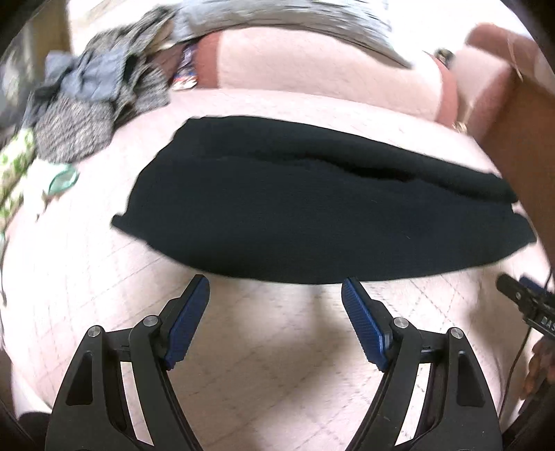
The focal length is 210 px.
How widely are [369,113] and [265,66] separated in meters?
0.284

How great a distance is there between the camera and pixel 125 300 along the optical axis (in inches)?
5.47

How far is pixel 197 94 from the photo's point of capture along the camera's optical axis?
48.9 cm

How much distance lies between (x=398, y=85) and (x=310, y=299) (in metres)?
0.566

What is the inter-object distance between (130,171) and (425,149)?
49.8cm

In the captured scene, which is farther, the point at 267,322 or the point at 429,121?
the point at 429,121

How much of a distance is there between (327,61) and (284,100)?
0.539 feet

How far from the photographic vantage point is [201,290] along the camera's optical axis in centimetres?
10.2

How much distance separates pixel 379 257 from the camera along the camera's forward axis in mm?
157

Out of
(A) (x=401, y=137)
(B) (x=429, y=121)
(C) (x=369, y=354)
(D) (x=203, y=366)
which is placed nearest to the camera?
(C) (x=369, y=354)

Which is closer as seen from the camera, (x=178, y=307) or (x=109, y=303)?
(x=178, y=307)

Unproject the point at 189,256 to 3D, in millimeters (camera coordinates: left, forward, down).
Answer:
(68, 161, 24)

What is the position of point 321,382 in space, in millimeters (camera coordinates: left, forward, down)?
(-31, 110, 102)

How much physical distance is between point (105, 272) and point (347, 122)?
423 millimetres

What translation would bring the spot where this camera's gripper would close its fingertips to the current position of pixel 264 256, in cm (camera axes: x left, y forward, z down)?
(0.7, 2.9, -1.3)

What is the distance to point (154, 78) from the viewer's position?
1.249ft

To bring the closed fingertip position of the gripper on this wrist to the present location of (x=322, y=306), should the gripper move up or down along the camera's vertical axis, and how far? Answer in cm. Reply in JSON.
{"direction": "down", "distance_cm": 2.4}

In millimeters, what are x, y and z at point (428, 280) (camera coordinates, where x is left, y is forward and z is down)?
(-144, 157, 50)

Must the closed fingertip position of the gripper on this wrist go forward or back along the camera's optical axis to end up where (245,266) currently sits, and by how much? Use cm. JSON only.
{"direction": "forward", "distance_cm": 2.9}

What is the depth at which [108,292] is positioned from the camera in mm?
141

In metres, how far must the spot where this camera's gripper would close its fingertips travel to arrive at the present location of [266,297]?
0.029

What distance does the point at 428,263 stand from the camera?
0.510 feet

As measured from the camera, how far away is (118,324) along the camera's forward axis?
0.408ft

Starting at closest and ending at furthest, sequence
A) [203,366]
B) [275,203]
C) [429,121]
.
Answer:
[203,366], [275,203], [429,121]

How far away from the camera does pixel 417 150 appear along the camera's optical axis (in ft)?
0.974

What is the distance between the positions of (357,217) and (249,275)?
3.95 inches

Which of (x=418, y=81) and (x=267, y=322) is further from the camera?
(x=418, y=81)
